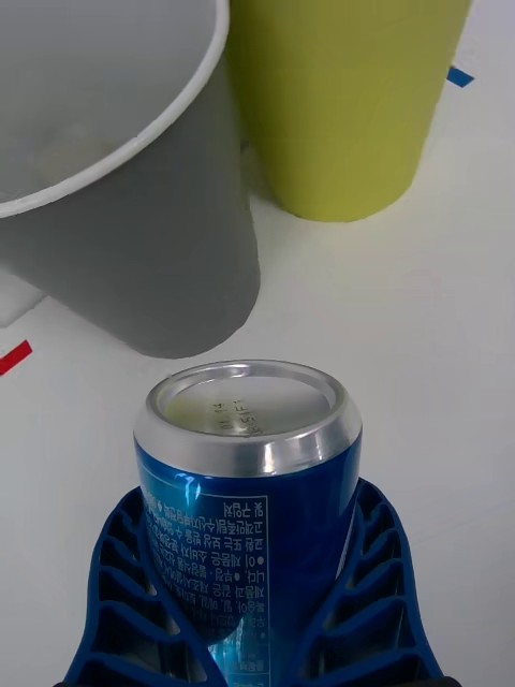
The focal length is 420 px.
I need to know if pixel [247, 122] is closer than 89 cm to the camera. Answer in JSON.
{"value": true}
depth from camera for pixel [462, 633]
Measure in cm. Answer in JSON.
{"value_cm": 26.5}
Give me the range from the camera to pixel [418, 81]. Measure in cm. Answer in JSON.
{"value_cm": 29.1}
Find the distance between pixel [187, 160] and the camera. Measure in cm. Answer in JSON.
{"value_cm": 20.7}
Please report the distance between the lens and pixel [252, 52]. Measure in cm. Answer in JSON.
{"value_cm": 26.9}
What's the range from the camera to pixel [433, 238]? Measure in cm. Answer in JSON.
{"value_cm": 39.0}
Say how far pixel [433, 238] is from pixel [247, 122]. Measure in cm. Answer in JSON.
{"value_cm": 19.8}
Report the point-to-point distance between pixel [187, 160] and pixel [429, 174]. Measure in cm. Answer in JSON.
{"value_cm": 30.9}
